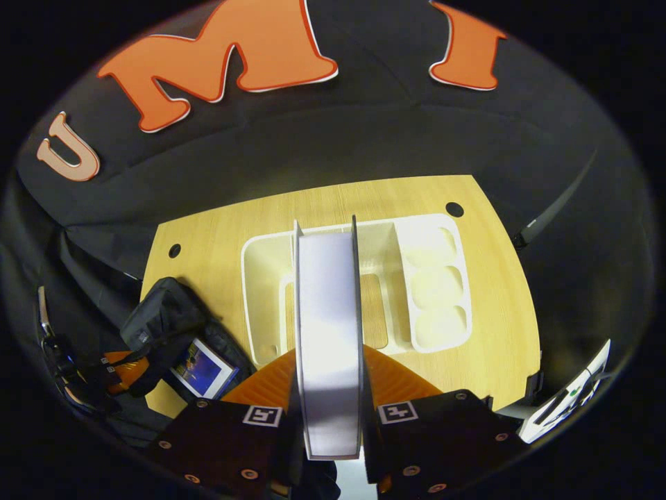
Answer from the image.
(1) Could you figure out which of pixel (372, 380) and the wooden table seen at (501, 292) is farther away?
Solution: wooden table seen at (501, 292)
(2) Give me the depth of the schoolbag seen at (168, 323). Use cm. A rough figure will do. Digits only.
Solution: 38
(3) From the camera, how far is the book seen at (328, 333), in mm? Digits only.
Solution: 112
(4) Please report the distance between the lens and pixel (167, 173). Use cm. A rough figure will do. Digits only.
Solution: 39
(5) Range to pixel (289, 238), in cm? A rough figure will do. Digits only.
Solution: 34
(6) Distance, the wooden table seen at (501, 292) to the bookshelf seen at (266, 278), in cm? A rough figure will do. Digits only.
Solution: 53
